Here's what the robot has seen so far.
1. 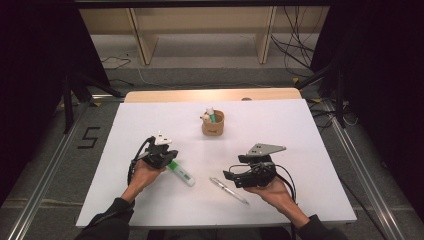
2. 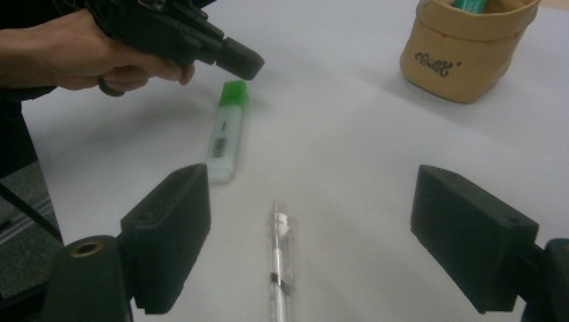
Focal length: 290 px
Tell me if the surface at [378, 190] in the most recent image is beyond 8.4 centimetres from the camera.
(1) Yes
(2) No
1

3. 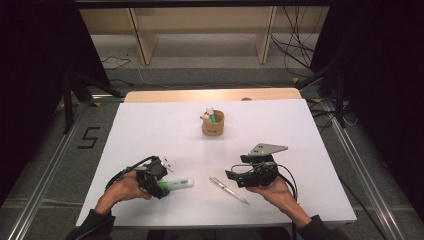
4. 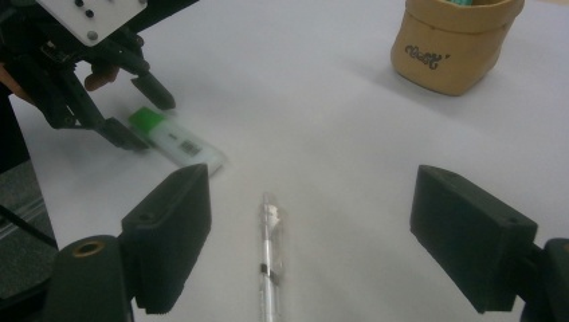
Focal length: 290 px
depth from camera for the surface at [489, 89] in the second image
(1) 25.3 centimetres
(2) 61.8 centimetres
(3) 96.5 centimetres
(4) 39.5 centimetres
1

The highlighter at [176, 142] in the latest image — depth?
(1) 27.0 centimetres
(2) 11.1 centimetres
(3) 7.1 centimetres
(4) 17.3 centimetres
1

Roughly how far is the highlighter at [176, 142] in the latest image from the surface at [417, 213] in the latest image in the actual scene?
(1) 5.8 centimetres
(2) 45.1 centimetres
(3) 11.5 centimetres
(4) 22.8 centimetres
4

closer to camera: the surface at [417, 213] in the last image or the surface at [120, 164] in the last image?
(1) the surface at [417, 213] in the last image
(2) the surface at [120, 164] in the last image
1

